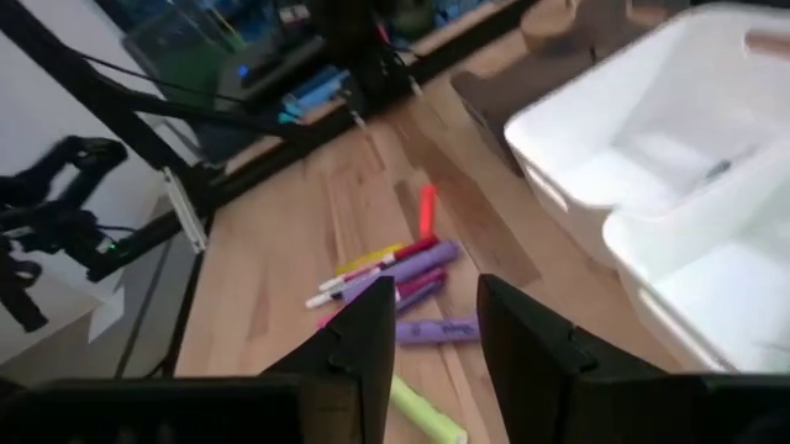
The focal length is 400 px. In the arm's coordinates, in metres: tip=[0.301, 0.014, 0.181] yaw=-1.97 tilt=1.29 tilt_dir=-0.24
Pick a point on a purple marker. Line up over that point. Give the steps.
Purple marker: at (442, 331)
Where the gripper would land: below the image
Error right in the image ≈ -0.070 m
Error up in the image ≈ 0.116 m
Image right, in the arm's axes = (cos(yaw), sin(yaw)) = (cos(-1.97), sin(-1.97)) = (-0.389, -0.921)
Image up, in the arm's axes = (-sin(yaw), cos(yaw)) = (0.921, -0.389)
Move = error right × image right + error up × image up = -0.070 × (-0.389, -0.921) + 0.116 × (0.921, -0.389) = (0.134, 0.019) m
New position = tip + move = (0.301, 0.014) + (0.134, 0.019) = (0.435, 0.033) m
Length of the move = √(0.134² + 0.019²) = 0.135 m
Lined up before the move (within 0.02 m)? 0.135 ≥ 0.02, so no
